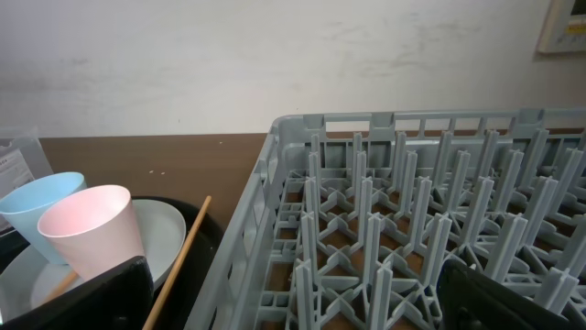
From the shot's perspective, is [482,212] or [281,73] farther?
[281,73]

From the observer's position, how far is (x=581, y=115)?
38.9cm

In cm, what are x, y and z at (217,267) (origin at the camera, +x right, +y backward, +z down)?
(-4.7, -19.1, 6.7)

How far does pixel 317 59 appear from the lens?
1.857ft

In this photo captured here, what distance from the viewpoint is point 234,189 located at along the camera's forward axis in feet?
1.523

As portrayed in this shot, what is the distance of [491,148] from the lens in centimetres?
37.7

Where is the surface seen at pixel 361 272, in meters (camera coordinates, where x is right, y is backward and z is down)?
(0.070, -0.291, 0.107)

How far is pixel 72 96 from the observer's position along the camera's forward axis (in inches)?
26.13

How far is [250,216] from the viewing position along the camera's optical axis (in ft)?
0.860

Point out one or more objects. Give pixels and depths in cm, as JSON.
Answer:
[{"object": "rack wall", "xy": [276, 165], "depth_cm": 37.1}, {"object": "chopstick", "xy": [177, 267], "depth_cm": 29.8}]

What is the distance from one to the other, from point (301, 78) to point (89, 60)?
44.8 centimetres

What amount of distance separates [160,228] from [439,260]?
0.315m

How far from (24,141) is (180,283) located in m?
0.347

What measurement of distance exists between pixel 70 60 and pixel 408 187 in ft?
2.318

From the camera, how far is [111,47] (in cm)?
59.9

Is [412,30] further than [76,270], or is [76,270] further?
[412,30]

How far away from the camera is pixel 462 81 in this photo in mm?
557

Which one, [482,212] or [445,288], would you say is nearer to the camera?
[445,288]
